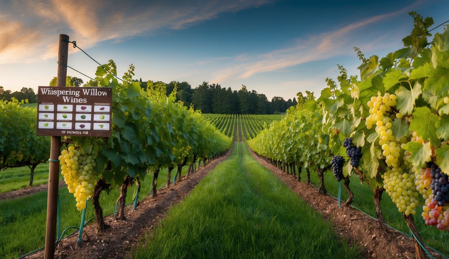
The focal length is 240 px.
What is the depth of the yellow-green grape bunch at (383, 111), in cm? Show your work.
Edges: (378, 92), (378, 128)
Physical size: about 27.6 cm
Size in the image = 128 - 92 = 36 px
Distance = focal length * physical size / size in the image = 240 * 27.6 / 36 = 184.0 cm
